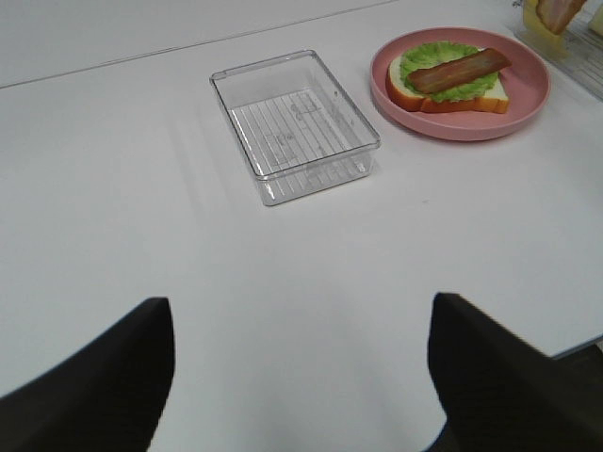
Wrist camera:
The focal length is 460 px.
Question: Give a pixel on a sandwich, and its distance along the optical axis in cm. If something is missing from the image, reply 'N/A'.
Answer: [451, 77], 55 centimeters

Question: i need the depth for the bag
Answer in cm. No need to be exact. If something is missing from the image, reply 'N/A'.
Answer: N/A

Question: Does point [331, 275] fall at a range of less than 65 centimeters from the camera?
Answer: Yes

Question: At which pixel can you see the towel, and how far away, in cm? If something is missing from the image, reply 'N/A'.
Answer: N/A

